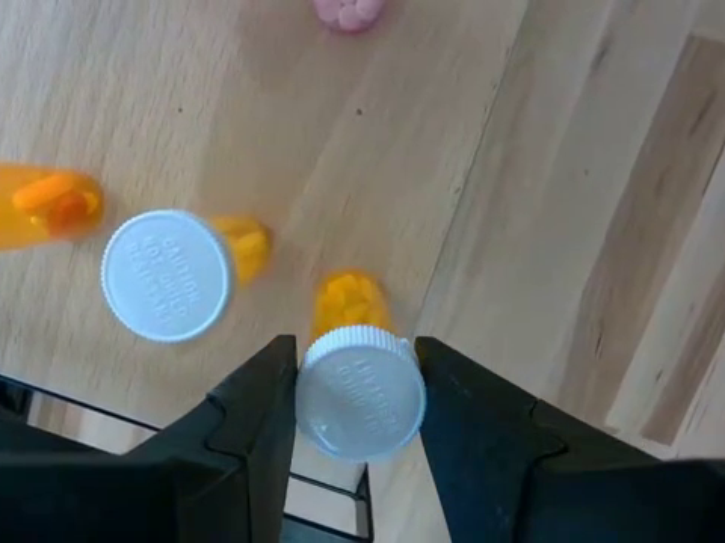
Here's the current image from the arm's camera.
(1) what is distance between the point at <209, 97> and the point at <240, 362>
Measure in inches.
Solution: 3.3 in
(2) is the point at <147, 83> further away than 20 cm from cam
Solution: No
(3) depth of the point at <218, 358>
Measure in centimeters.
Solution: 16.0 cm
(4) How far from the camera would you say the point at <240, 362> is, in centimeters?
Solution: 16.0 cm
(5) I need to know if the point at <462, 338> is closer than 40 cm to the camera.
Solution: Yes
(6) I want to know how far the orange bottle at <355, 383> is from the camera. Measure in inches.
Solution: 3.5 in
